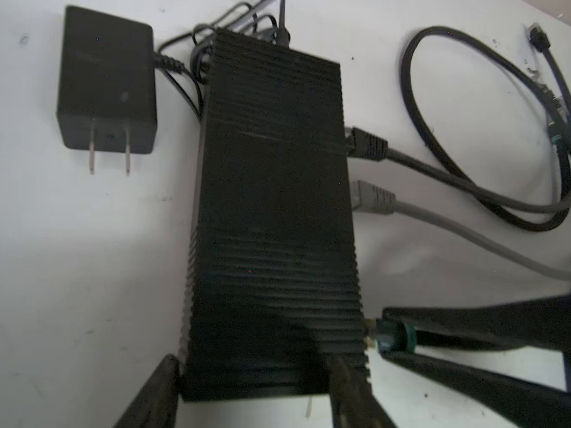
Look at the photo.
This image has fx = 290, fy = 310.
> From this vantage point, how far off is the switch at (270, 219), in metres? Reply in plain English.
The range from the camera to the switch at (270, 219) is 0.110 metres.
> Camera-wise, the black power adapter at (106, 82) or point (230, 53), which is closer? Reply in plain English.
For the black power adapter at (106, 82) versus point (230, 53), closer to the camera is the black power adapter at (106, 82).
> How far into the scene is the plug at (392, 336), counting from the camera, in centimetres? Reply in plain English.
Looking through the camera, the plug at (392, 336) is about 12.6 centimetres away.
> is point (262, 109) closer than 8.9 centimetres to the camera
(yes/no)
no
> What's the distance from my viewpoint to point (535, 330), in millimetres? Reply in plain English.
From the viewpoint of this photo, point (535, 330) is 104 millimetres away.
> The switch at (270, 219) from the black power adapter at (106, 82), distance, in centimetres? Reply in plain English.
The real-world distance between the switch at (270, 219) and the black power adapter at (106, 82) is approximately 8.0 centimetres.
